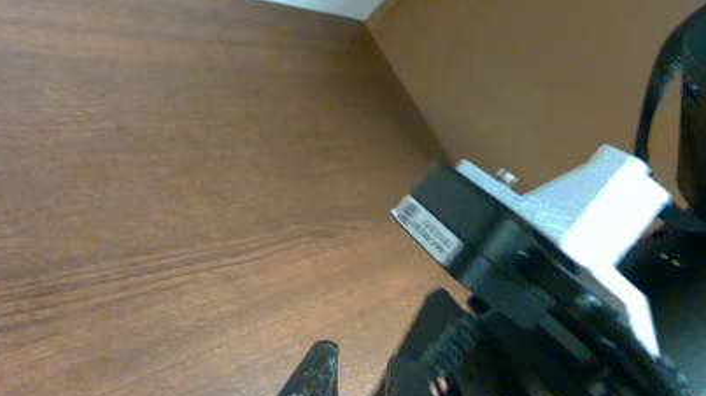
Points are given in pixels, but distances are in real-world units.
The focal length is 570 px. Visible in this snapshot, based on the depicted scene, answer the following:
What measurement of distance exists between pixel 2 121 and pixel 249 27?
1.413ft

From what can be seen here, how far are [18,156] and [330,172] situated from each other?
1.309 feet

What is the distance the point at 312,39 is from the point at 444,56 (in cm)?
26.4

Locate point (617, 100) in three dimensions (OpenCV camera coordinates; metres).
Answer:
(0.431, -0.158, 0.902)

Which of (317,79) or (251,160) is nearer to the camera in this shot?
(251,160)

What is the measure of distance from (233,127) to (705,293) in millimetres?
606

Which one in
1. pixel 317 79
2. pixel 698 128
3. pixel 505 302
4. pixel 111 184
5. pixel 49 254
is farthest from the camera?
pixel 317 79

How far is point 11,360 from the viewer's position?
1.385 feet

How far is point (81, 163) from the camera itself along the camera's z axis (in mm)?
545

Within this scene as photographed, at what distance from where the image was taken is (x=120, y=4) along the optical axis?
2.285ft

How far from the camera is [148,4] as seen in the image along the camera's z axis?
0.732m

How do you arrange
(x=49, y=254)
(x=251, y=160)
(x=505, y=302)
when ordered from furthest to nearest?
(x=251, y=160)
(x=49, y=254)
(x=505, y=302)

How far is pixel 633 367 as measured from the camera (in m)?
0.158

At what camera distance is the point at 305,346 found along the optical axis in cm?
61.2

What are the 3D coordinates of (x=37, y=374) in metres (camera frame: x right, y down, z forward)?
(-0.231, 0.129, 0.429)

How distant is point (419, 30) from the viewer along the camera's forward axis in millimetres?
1107

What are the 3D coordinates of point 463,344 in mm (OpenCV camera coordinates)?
(40, 52, 204)

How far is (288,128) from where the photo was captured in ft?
2.608

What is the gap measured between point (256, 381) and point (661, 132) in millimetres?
697

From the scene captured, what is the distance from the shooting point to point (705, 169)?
17.9 centimetres

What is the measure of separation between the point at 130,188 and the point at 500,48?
70.8 cm

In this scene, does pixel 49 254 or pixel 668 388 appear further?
pixel 49 254

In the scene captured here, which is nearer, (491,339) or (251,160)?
(491,339)
